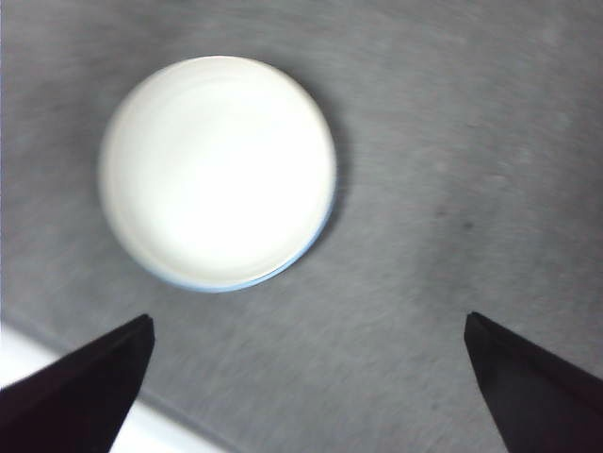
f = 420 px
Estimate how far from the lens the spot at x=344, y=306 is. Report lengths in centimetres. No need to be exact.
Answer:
The depth is 36 cm.
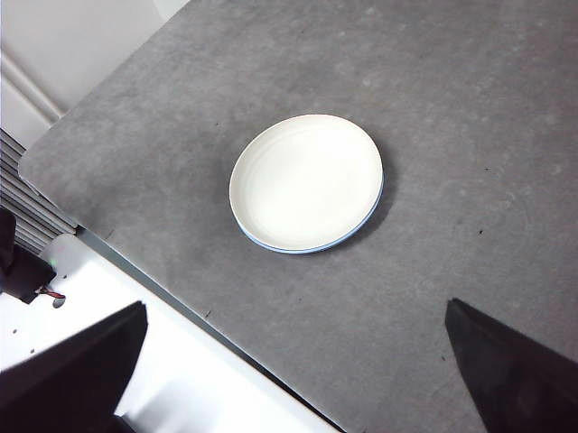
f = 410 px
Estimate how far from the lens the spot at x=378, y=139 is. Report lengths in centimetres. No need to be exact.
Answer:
The depth is 57 cm.
